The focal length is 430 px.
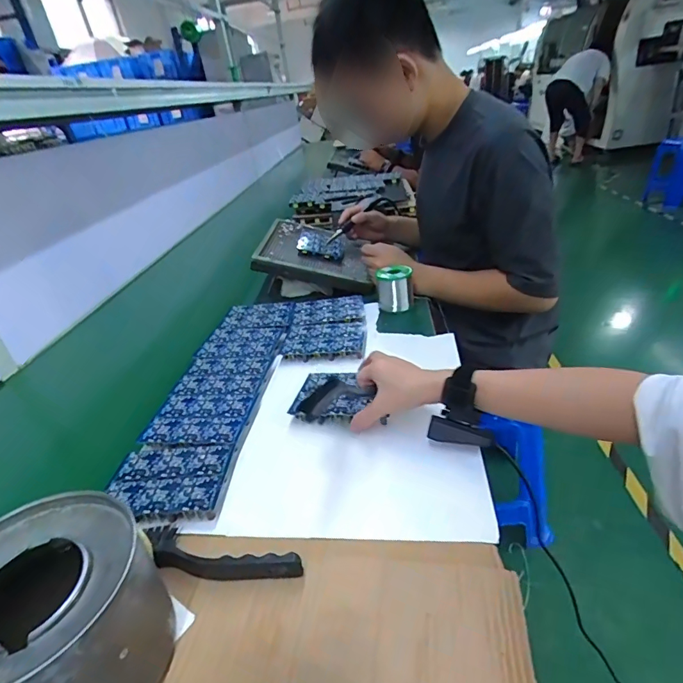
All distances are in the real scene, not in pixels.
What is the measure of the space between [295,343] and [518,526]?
2.729 ft

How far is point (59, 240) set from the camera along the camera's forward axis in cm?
166.1

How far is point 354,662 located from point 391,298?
1.931ft

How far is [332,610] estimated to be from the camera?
35.0 cm

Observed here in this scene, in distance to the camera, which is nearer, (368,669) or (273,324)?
(368,669)

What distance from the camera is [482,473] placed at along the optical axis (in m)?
0.467

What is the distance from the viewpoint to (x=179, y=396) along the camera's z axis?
625 mm

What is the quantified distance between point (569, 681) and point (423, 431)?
0.863 metres

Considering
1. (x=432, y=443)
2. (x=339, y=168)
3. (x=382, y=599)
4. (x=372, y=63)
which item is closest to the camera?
(x=382, y=599)

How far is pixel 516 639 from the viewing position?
0.321 metres

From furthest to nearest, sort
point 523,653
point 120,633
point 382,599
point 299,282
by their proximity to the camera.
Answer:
point 299,282, point 382,599, point 523,653, point 120,633

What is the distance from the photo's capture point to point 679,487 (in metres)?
0.335

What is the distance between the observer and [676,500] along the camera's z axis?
0.338 m

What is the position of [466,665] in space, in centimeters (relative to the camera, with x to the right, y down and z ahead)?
(9.0, 23.2, 31.2)

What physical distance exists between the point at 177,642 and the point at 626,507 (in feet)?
4.319

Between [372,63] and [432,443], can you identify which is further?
[372,63]

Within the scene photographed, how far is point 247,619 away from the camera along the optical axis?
0.355m

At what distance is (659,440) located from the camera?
1.109 ft

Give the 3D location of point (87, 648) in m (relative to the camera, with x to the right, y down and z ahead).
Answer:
(-0.153, 0.185, 0.262)

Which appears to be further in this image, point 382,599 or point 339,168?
point 339,168

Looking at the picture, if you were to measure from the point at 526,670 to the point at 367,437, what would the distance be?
0.885 feet

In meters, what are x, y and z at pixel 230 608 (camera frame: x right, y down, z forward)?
(-0.093, 0.224, 0.364)

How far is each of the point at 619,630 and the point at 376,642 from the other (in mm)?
1023
